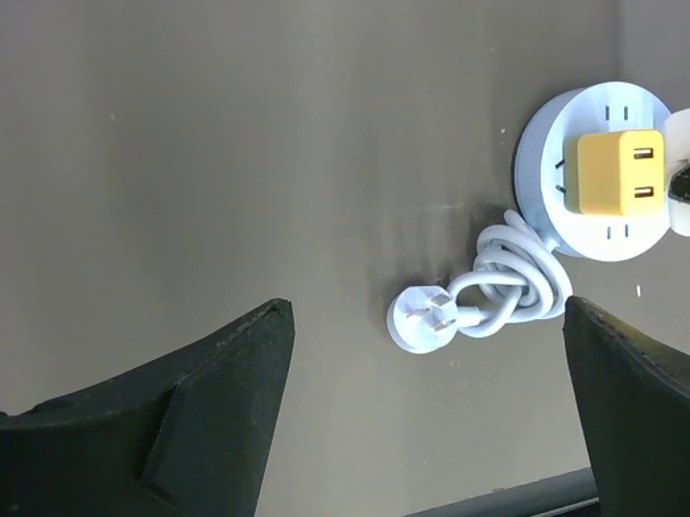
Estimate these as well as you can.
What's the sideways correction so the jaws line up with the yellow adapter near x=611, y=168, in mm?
86 to the right
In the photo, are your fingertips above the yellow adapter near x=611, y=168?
no
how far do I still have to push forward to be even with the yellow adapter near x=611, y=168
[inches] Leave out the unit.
4.0
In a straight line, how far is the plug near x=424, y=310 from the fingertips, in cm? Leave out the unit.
12.4
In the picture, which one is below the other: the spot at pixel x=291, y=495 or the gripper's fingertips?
the spot at pixel x=291, y=495
